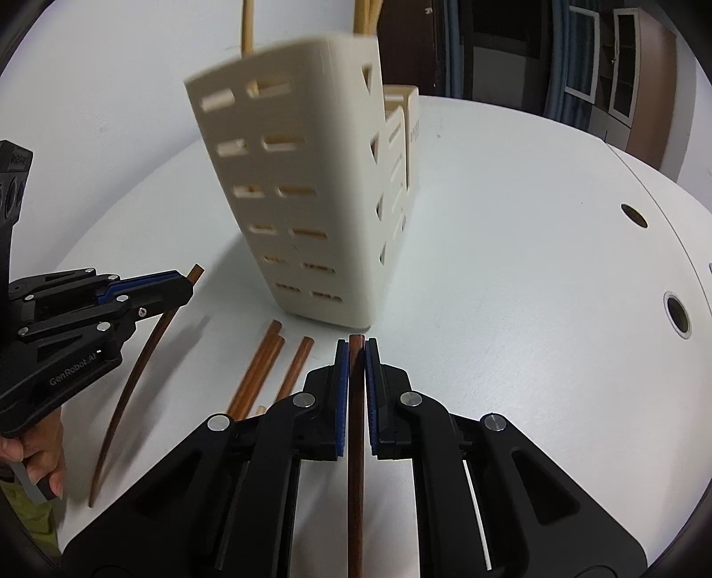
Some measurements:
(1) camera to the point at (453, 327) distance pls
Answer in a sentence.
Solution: That's 172 millimeters.
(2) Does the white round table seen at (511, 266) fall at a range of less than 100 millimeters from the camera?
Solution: no
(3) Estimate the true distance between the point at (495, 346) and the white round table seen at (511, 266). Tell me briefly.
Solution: Estimated: 79 millimeters.
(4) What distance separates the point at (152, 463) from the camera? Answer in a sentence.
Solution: It's about 118 millimeters away.
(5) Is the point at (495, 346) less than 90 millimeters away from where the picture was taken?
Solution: no
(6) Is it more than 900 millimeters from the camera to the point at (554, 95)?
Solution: yes
